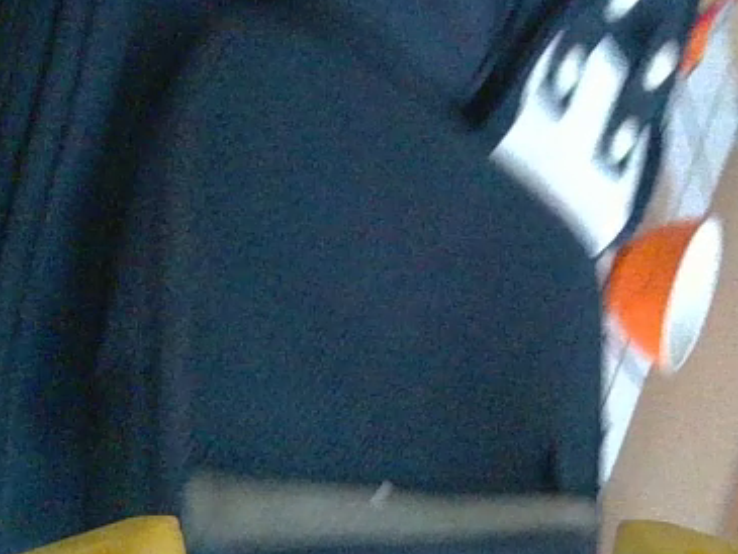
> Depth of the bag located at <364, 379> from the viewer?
Around 183 millimeters
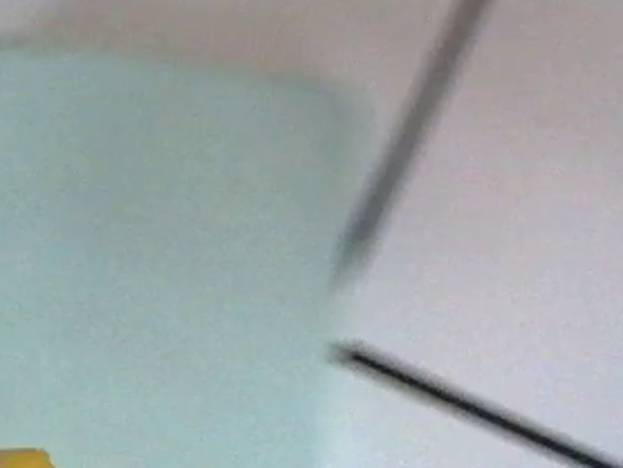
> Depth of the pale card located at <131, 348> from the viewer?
Around 161 millimeters
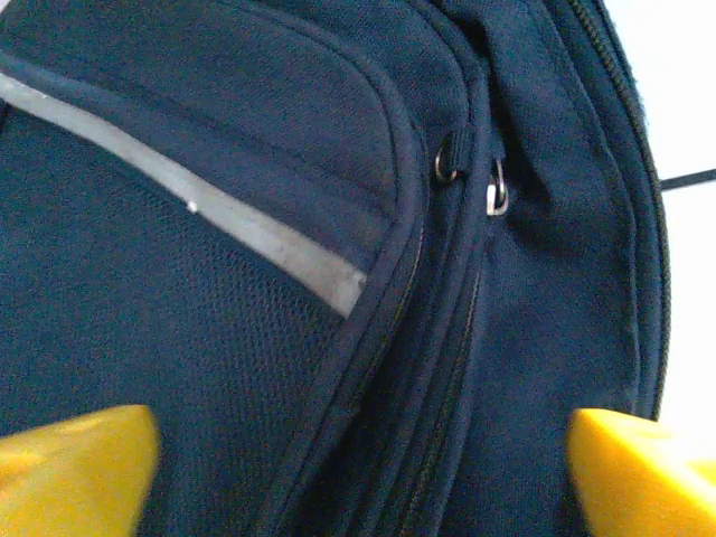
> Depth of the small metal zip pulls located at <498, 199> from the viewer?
Around 106 millimeters
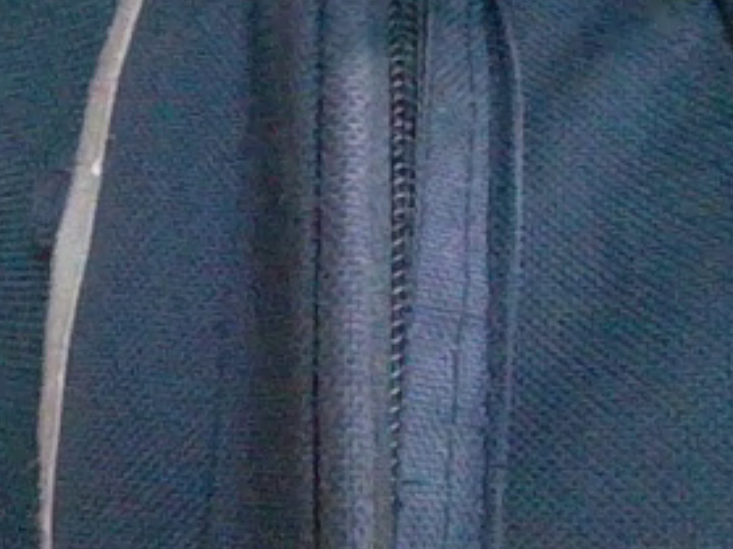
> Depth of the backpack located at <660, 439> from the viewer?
Around 114 millimeters
